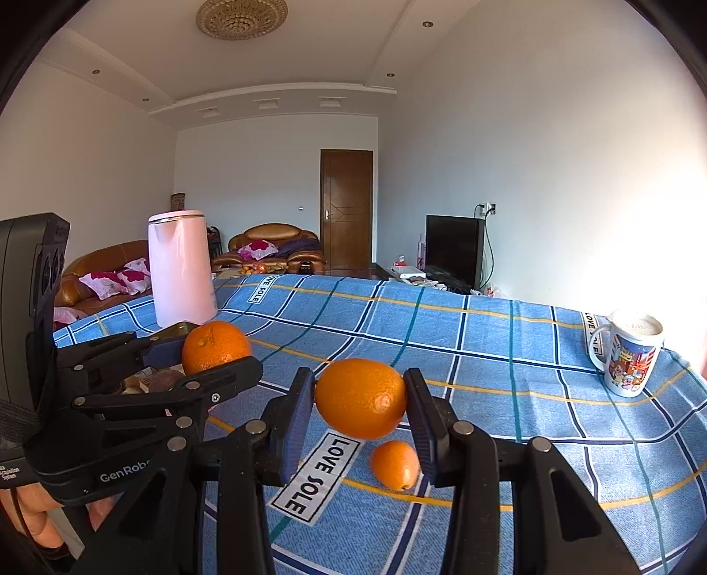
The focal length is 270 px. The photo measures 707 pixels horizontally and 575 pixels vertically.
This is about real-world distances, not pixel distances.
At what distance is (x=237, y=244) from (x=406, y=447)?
13.364 feet

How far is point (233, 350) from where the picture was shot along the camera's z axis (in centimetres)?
14.3

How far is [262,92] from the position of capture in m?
2.706

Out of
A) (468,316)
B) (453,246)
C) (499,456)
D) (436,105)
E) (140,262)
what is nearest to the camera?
(499,456)

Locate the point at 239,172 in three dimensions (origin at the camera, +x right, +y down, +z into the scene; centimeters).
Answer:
(-188.6, -212.4, 371.2)

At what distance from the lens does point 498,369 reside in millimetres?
315

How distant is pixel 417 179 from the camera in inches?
105.63

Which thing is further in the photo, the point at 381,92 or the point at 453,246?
the point at 381,92

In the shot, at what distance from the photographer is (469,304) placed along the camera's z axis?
0.409 meters

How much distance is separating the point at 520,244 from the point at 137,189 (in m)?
4.353

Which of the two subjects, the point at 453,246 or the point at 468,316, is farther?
the point at 453,246

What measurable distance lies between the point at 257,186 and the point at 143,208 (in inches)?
73.47

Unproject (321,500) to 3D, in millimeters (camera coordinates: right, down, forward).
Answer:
(-26, 139, 155)

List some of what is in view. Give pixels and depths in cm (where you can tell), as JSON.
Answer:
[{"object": "small orange", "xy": [395, 465], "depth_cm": 16.2}, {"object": "mug", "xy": [627, 358]}]

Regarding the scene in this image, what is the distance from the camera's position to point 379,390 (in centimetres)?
10.0

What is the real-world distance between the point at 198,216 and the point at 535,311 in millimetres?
609

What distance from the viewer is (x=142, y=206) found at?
108.36 inches

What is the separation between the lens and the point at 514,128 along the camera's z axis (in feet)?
3.750
